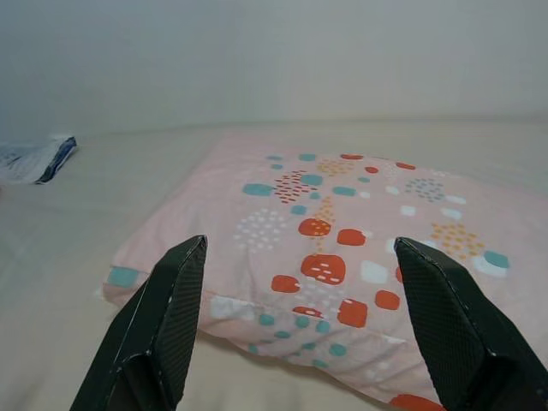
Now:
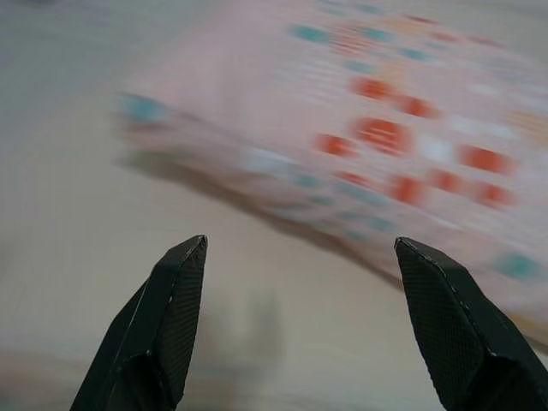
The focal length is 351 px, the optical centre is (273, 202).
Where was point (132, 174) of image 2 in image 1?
hidden
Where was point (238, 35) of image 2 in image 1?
[200, 202]
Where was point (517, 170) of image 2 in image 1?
hidden
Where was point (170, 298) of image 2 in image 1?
on the gripper
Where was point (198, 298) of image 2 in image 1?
on the gripper
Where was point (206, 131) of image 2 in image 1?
hidden
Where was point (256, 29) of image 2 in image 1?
[215, 194]
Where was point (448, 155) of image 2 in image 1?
[384, 276]
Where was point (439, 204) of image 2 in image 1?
[385, 322]
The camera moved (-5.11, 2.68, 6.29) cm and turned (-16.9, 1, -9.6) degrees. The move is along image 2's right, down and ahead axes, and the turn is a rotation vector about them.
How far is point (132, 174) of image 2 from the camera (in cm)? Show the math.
Same point in image 1: hidden, so can't triangulate
Depth by eye ≈ 43.9 cm
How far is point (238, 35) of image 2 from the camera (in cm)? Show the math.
Same point in image 1: (200, 202)
Lens distortion: small
Without the rotation = (200, 202) rotated by (16.9, -1, 9.6) degrees = (200, 82)
Shift in y = 82 - 35 = 47 px
Pixels from centre = 82 - 202 = -120 px
Depth = (focal length · move down - pixels from centre · move ahead) / shift = (351 · 2.68 - (-120) · 6.29) / 47 = (940.68 - (-754.8)) / 47 = 1695.48 / 47 = 36.1 cm
